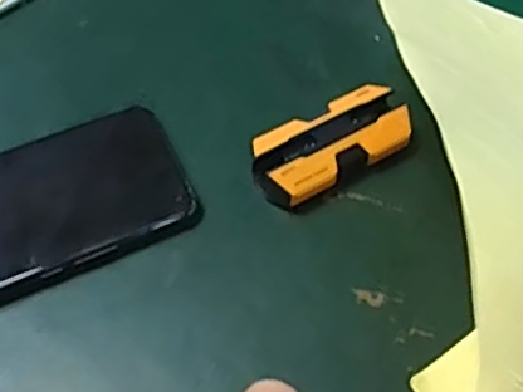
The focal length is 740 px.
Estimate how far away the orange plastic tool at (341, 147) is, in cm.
35.9
